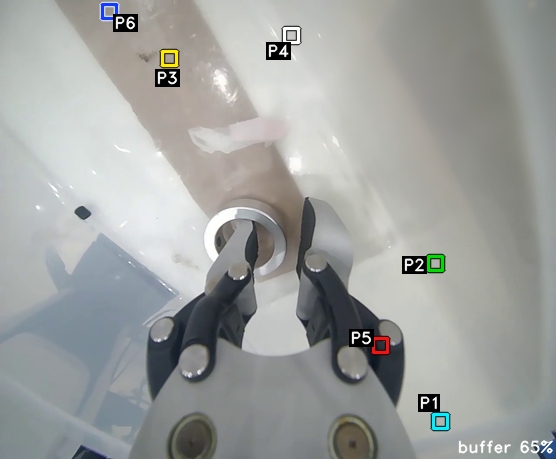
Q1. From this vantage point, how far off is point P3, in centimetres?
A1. 9.3

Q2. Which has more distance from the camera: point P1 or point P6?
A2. point P1

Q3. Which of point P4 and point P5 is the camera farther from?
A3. point P4

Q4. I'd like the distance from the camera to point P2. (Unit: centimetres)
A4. 13.4

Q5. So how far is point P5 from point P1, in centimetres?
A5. 35.2

